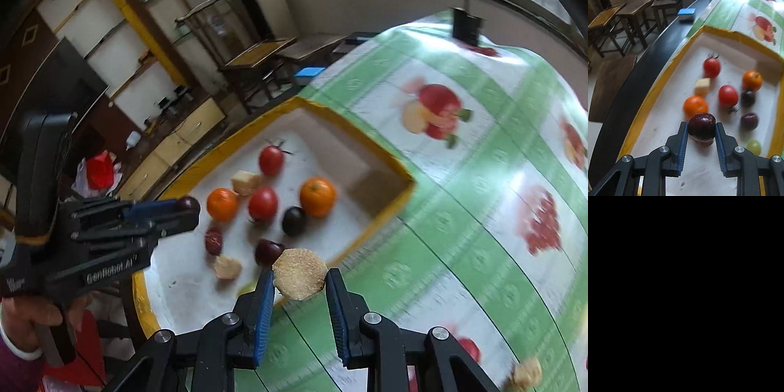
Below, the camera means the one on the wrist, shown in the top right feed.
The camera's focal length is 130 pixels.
1. Estimate how far the stemmed tomato located at (712,67) lies from the pale yellow cube located at (702,85) in the physical scene. Tell me briefly.
Straight line: 3.4 cm.
2. Estimate how far the green grape located at (753,146) lies from the red tomato located at (728,96) in the physical scene. Tell me briefly.
roughly 8.3 cm
3. How far is the dark purple plum located at (701,129) away from the orange located at (752,80)? Tell me briefly.
Approximately 12.1 cm.
4. Looking at the red tomato located at (728,96), how wide is it? Tell me briefly.
Probably around 3.0 cm.
